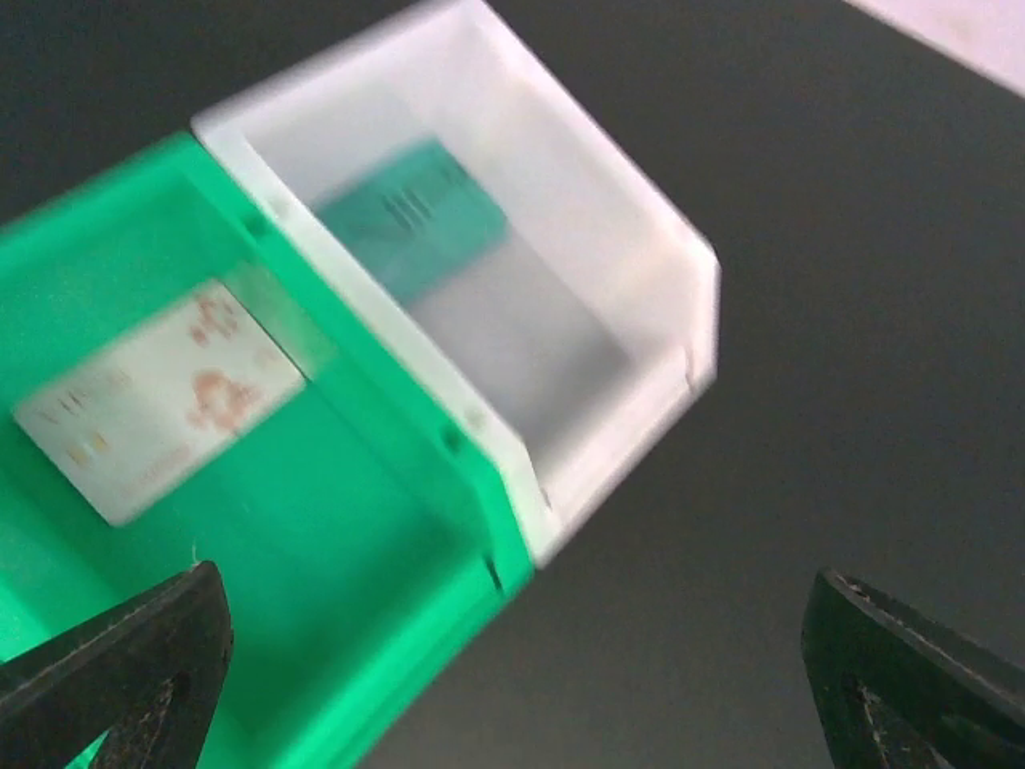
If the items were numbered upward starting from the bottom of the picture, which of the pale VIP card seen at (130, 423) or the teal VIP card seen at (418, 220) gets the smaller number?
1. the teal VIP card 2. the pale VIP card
2
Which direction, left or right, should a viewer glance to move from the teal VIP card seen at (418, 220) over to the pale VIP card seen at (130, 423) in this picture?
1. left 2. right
1
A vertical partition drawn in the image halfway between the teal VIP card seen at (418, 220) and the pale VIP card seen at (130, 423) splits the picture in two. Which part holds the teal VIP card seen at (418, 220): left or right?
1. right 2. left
1
